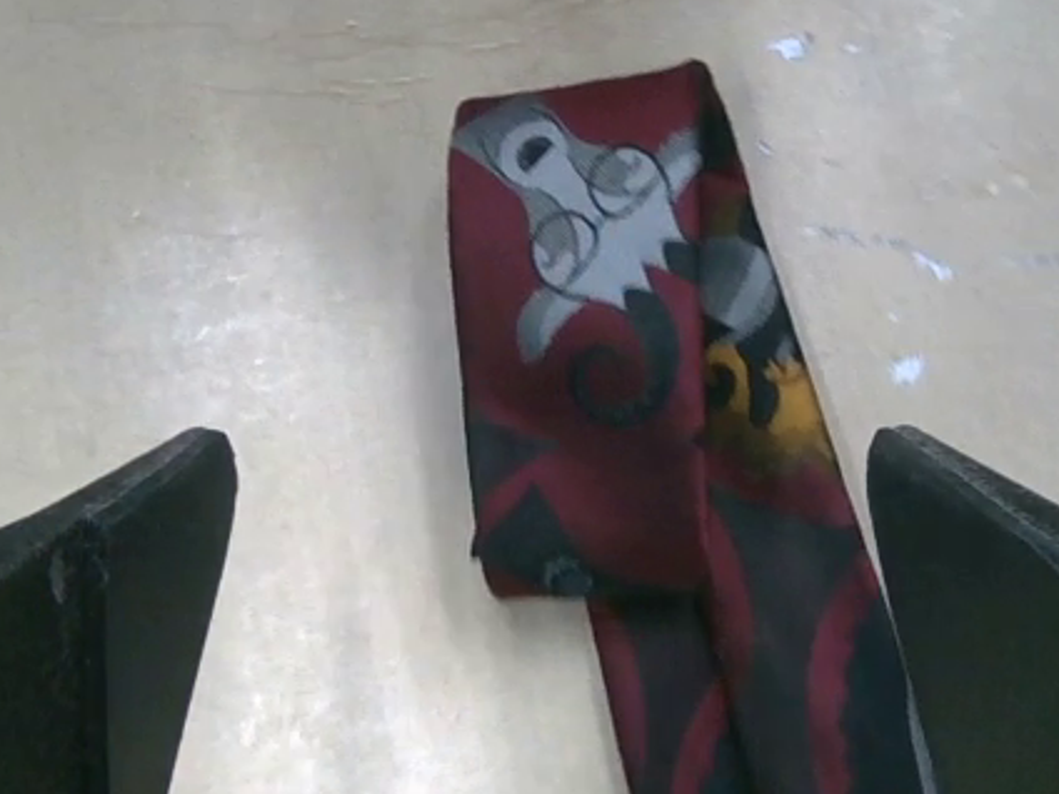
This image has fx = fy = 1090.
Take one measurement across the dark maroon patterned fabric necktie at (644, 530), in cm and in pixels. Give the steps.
Physical size ≈ 6.7 cm
Endpoints: (489, 581), (836, 468)
Apparent size = √((836 - 489)² + (581 - 468)²) = 365 px
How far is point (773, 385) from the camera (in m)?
0.202
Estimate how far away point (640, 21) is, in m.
0.229
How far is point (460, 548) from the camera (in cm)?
21.6
